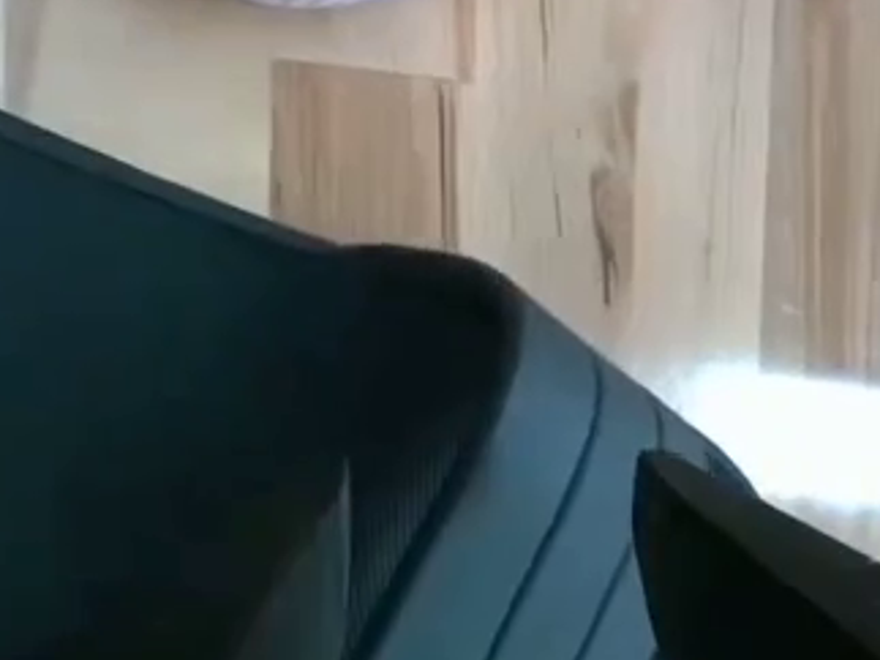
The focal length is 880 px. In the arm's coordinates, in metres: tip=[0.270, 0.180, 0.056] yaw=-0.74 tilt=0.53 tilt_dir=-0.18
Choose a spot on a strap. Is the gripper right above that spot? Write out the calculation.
Strap: pixel (459, 525)
Spot straight below the gripper: (410, 445)
Gap right in the image ≈ 0.004 m
Gap up in the image ≈ -0.011 m
Image right, in the arm's axes = (cos(yaw), sin(yaw)) = (cos(-0.74), sin(-0.74)) = (0.738, -0.674)
Image up, in the arm's axes = (-sin(yaw), cos(yaw)) = (0.674, 0.738)
Move = gap right × image right + gap up × image up = 0.004 × (0.738, -0.674) + (-0.011) × (0.674, 0.738) = (-0.004, -0.011) m
Target = tip + move = (0.270, 0.180) + (-0.004, -0.011) = (0.266, 0.169) m
Length of the move = √((-0.004)² + (-0.011)²) = 0.012 m
Lined up (within 0.02 m)? 0.012 < 0.02, so yes
